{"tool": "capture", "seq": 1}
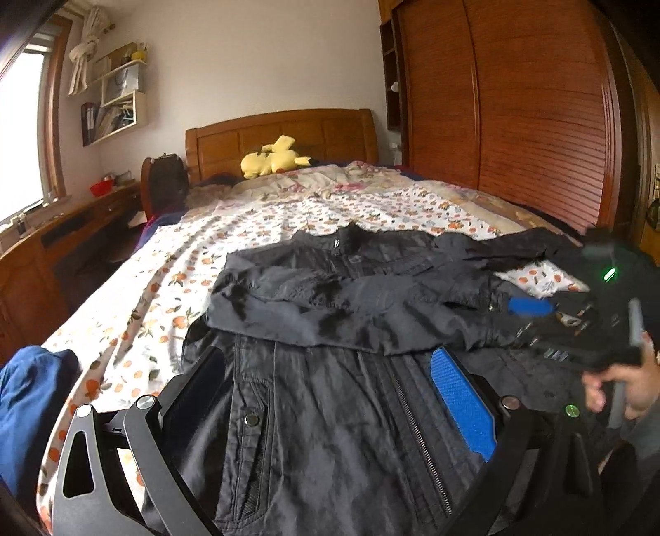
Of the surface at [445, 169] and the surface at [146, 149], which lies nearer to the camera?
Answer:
surface at [445, 169]
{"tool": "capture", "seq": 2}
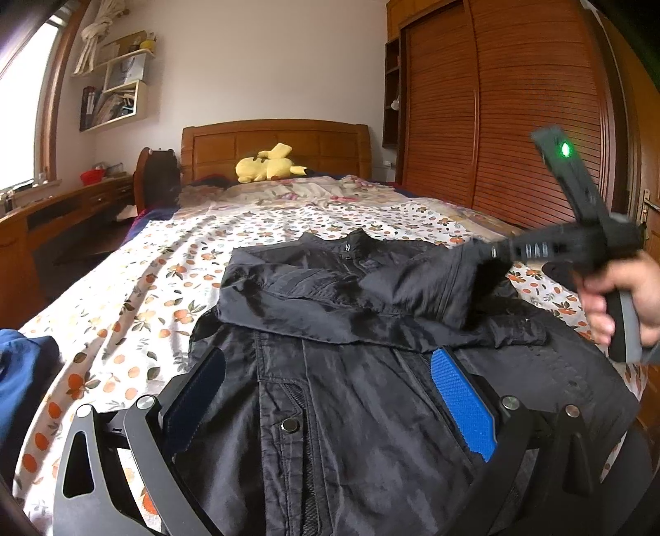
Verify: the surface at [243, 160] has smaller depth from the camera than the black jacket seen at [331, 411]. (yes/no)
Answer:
no
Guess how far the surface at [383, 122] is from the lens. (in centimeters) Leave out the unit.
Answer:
190.4
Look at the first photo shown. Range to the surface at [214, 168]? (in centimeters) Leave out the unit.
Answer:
161.6
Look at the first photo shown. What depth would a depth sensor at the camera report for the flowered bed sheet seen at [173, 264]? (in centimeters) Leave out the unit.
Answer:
57.1
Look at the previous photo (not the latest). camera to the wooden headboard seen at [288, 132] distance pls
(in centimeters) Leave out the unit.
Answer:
166.3
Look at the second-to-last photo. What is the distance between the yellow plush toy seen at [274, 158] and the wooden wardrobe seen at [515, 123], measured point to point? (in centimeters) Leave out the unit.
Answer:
144.4
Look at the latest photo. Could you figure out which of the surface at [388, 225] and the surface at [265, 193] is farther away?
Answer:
surface at [265, 193]
